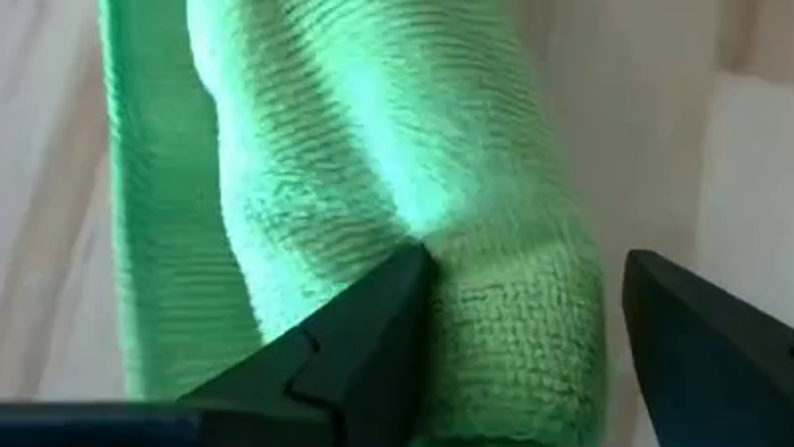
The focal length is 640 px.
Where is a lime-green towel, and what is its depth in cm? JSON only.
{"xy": [330, 133], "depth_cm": 11.2}
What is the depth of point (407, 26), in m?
0.11
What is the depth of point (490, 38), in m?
0.12
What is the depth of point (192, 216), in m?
0.12
